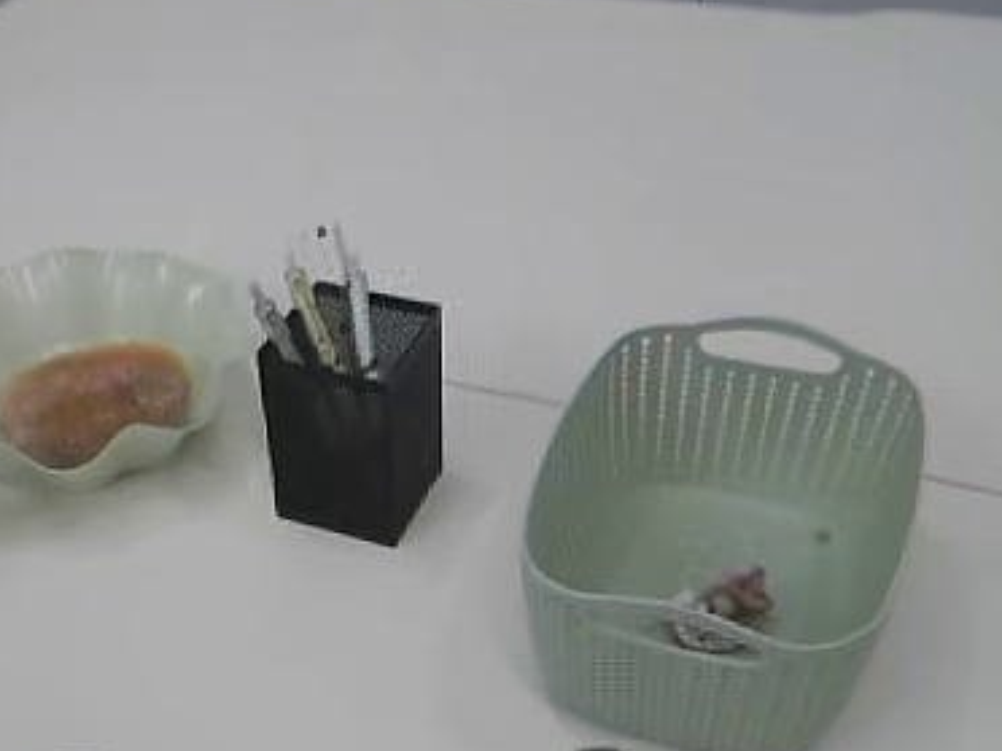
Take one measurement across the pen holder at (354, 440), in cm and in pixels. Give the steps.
True size: about 9.3 cm
Opposite edges: (268, 419), (440, 419)
Apparent size = 440 - 268 = 172 px
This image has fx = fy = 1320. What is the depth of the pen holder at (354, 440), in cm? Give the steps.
Depth = focal length * true size / apparent size = 1320 * 9.3 / 172 = 71.4 cm
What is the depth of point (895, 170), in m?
0.942
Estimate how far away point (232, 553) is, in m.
0.709
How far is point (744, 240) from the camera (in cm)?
89.2
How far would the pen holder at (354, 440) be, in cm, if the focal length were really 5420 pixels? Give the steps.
Depth = focal length * true size / apparent size = 5420 * 9.3 / 172 = 293.1 cm
